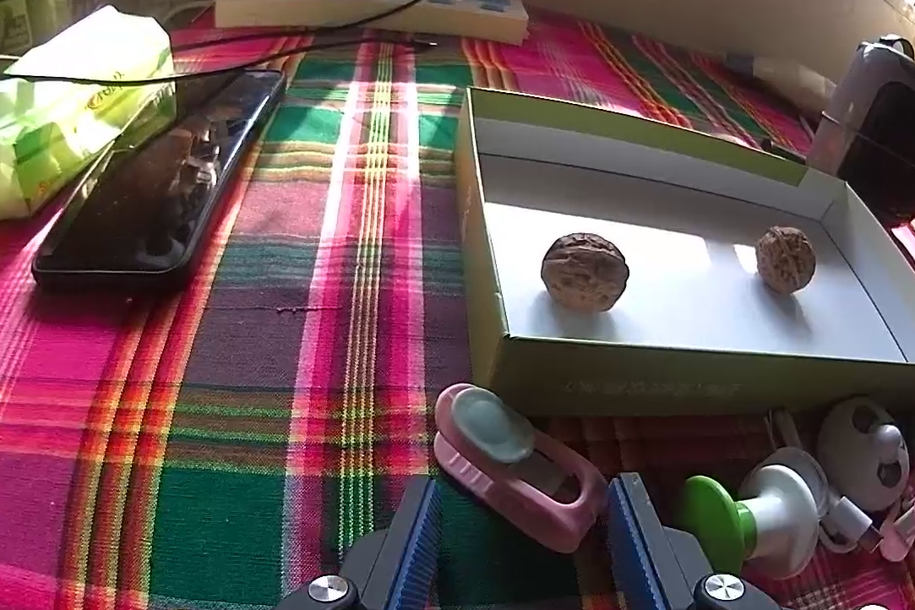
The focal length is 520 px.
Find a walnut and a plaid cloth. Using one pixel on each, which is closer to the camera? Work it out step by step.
Walnut: pixel (582, 267), depth ≈ 17.0 cm
Plaid cloth: pixel (84, 465), depth ≈ 10.6 cm
Comparison: 10.6 < 17.0
Answer: plaid cloth
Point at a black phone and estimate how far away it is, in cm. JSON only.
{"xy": [136, 221], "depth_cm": 15.0}
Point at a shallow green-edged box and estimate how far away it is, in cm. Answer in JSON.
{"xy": [558, 160], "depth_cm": 24.3}
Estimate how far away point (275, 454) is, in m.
0.127
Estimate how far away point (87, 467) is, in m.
0.106
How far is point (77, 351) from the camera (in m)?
0.124
